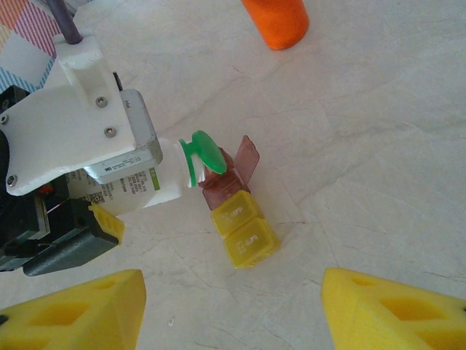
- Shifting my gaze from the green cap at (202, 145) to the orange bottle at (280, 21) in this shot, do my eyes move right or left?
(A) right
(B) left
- (A) right
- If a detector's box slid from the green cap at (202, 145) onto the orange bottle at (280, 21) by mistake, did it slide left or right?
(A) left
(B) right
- (B) right
